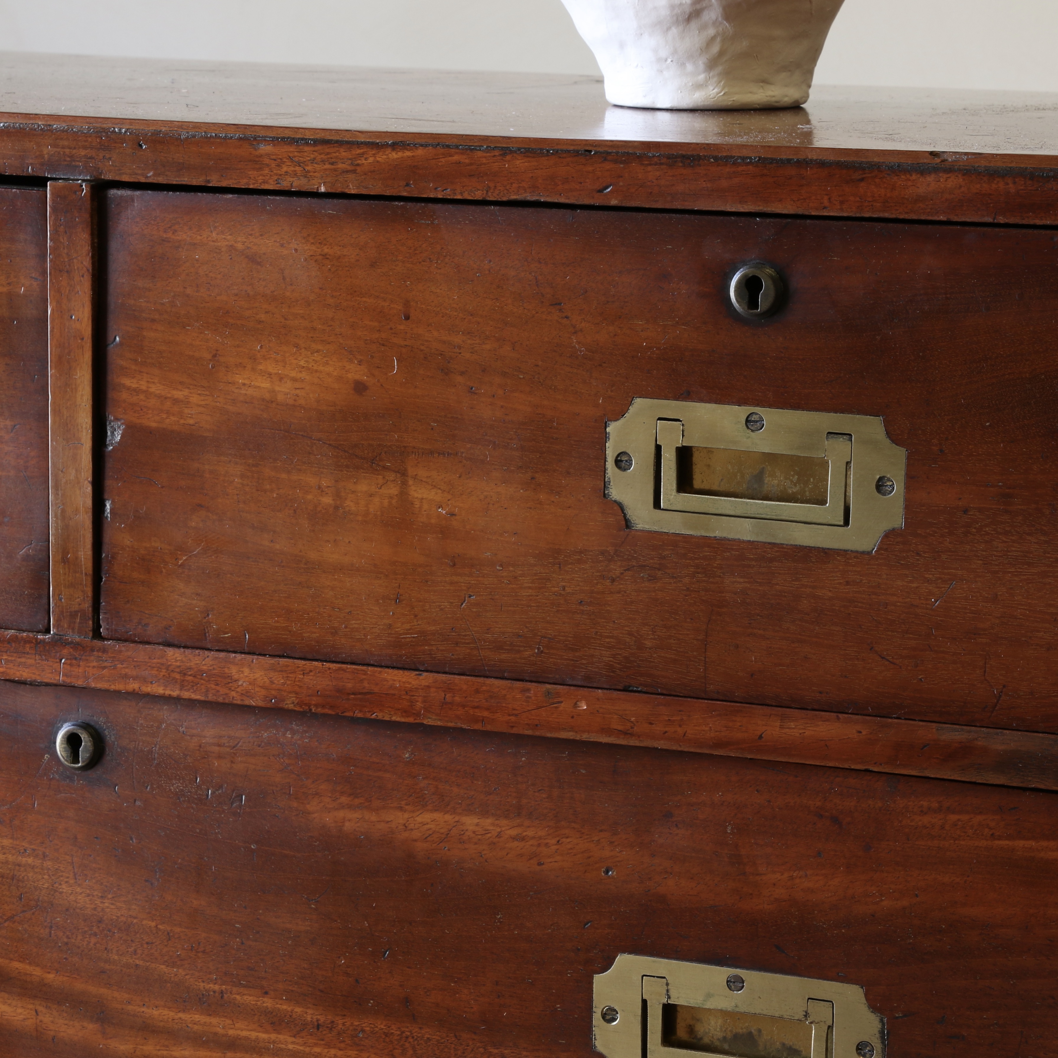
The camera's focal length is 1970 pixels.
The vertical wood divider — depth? 68.5 centimeters
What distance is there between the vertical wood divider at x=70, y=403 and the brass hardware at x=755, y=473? 23.9 centimeters
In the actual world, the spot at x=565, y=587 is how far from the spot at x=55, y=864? 22.5 centimeters
